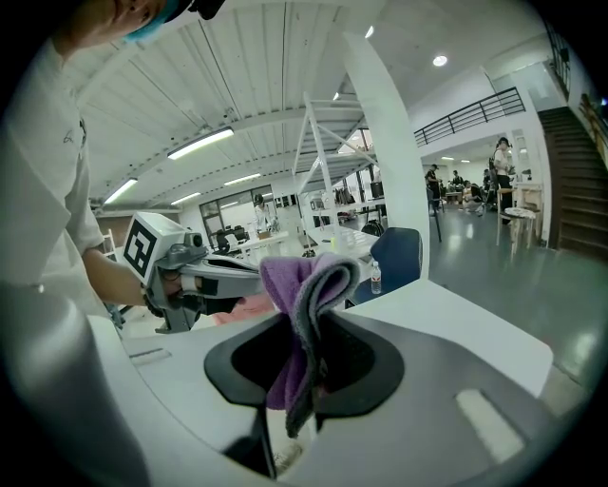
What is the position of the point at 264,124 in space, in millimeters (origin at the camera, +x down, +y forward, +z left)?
(-2024, 2025, 730)

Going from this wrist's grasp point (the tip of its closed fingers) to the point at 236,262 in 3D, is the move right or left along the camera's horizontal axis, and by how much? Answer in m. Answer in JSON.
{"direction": "left", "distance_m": 0.096}

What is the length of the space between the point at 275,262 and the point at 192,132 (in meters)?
3.229

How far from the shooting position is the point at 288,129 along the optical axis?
264.6 cm

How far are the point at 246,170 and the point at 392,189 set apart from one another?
4.342 metres

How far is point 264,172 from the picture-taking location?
13.821 feet

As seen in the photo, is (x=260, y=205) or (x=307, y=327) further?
(x=260, y=205)

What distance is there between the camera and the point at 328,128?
124.6 cm

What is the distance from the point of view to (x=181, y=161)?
245.4 cm

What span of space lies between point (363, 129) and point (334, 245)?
5.163 metres

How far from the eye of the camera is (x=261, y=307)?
101.1 cm

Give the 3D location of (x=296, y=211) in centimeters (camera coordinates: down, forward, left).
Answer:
(-106.3, 509.6, 35.7)

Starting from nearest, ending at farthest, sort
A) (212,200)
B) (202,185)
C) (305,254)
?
(305,254) < (202,185) < (212,200)

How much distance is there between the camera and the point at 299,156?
183.5cm

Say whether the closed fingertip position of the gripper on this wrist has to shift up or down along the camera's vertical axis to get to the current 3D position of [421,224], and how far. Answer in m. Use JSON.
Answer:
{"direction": "up", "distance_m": 0.170}

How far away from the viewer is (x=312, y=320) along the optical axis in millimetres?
95

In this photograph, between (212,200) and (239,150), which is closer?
(239,150)

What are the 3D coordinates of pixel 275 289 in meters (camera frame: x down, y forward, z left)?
(0.036, 0.102, 0.023)

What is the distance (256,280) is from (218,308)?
91 mm

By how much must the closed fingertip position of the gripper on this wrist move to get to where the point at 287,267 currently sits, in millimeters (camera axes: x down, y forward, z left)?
(-33, 0, 8)

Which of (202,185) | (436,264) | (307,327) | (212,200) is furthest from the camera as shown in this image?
(212,200)

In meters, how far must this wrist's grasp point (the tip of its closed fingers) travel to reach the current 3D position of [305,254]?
2.310

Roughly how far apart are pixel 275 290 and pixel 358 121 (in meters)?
1.679

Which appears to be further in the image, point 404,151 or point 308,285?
point 404,151

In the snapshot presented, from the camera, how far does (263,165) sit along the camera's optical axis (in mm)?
3955

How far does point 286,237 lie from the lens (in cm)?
228.3

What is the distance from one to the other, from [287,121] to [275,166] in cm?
227.9
